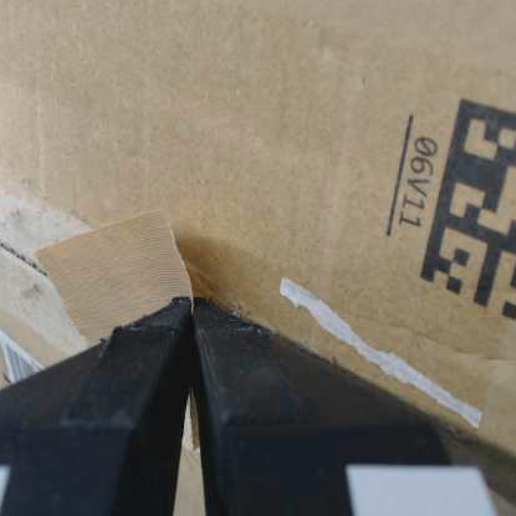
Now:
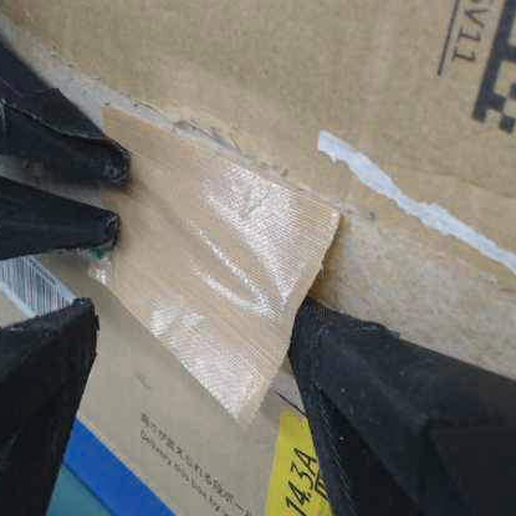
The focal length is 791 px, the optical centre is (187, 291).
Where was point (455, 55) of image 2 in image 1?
[402, 219]
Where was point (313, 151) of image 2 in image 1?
[276, 294]
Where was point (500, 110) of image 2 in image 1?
[446, 272]
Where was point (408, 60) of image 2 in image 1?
[359, 219]
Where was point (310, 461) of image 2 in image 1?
out of view
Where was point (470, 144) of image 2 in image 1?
[421, 301]
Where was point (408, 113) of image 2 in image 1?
[362, 267]
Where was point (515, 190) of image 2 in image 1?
[465, 347]
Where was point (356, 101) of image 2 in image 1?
[314, 252]
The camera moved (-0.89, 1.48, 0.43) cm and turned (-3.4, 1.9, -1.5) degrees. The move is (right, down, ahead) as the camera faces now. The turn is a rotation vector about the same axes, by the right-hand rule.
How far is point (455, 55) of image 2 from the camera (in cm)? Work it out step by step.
In image 1: (402, 219)
Lens distortion: small
Corrected for the turn = (402, 219) rotated by (3.4, -1.9, 1.5) degrees = (378, 177)
Parallax in y = 177 - 55 = 122 px
Pixels from centre = 177 - 291 = -114 px
Depth = (focal length * move down - pixels from centre * move ahead) / parallax = (791 * 1.48 - (-114) * 0.43) / 122 = (1170.68 - (-49.02)) / 122 = 1219.7 / 122 = 10.0 cm
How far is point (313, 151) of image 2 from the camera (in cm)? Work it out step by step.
In image 1: (276, 294)
Lens distortion: small
Corrected for the turn = (276, 294) rotated by (3.4, -1.9, 1.5) degrees = (250, 249)
Parallax in y = 249 - 151 = 98 px
Pixels from centre = 249 - 291 = -42 px
Depth = (focal length * move down - pixels from centre * move ahead) / parallax = (791 * 1.48 - (-42) * 0.43) / 98 = (1170.68 - (-18.06)) / 98 = 1188.74 / 98 = 12.1 cm
